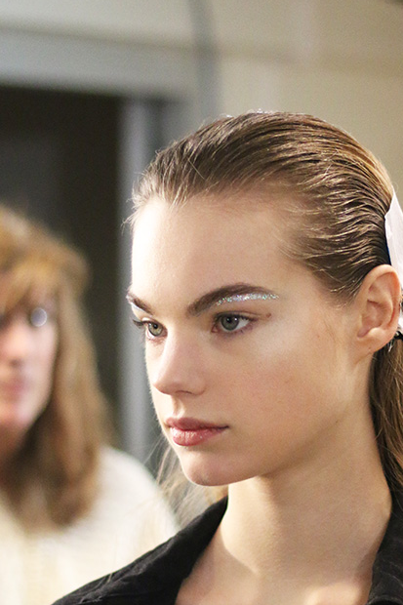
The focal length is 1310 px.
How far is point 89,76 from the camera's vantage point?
3.08 metres

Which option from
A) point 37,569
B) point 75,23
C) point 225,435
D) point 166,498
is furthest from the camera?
point 75,23

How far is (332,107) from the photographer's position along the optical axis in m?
3.50

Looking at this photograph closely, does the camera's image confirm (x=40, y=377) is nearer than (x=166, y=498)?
No

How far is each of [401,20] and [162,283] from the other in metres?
2.53

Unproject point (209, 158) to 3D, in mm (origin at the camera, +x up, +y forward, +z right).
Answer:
(135, 1236, 7)

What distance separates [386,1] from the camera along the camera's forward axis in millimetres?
3467

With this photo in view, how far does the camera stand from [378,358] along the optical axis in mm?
1325

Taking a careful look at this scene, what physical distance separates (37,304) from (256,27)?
1.10 m

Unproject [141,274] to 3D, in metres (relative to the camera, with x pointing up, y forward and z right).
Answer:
(0.03, 1.22, -0.06)

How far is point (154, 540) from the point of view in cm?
201

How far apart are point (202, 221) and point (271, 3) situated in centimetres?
214

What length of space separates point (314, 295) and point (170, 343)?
14 cm

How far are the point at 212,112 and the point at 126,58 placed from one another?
0.28 meters

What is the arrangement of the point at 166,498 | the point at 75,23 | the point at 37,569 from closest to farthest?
1. the point at 166,498
2. the point at 37,569
3. the point at 75,23

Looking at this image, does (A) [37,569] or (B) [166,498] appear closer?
(B) [166,498]

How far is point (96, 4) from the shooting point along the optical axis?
9.72 feet

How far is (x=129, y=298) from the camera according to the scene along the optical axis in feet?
4.08

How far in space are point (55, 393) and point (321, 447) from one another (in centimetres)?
133

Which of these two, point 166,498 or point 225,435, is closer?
point 225,435

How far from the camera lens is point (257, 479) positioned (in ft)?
4.14

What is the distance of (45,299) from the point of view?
8.16 feet

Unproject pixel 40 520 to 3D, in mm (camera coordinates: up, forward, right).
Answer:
(-390, 2345, -287)
